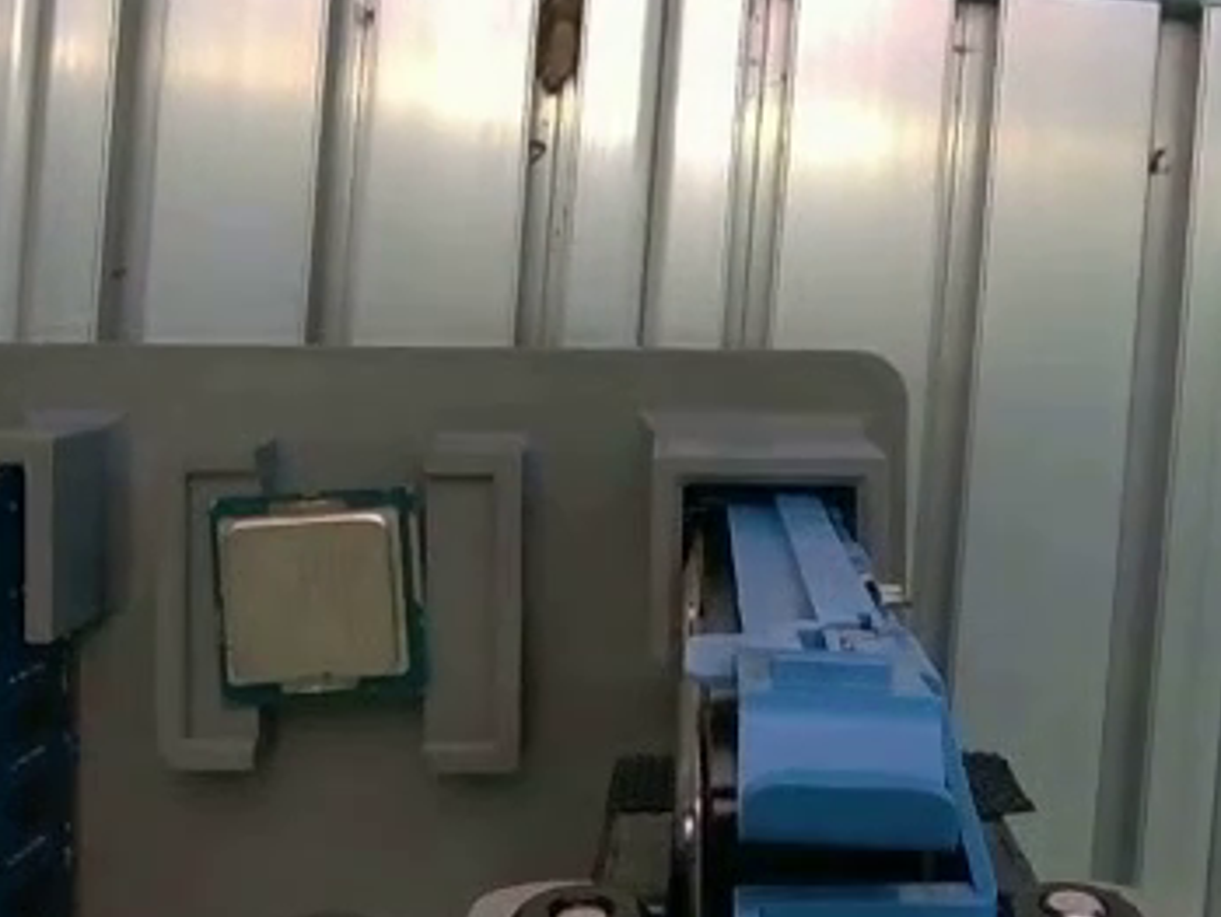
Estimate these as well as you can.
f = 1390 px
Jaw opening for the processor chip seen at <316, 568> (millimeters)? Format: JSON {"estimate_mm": 34}
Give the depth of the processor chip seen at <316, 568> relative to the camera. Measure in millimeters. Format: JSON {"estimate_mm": 244}
